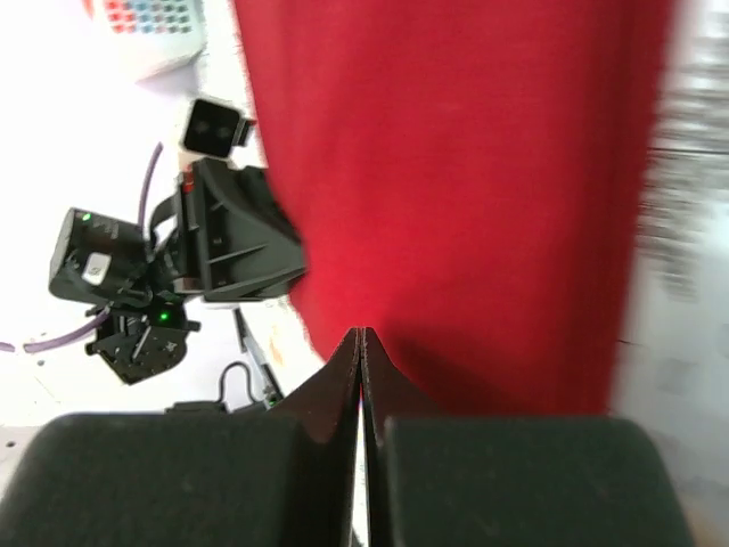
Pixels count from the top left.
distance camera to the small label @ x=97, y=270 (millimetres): 326
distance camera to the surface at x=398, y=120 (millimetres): 137
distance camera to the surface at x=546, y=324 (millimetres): 106
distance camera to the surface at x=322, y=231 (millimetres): 205
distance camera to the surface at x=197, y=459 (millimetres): 32
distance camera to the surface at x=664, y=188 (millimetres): 85
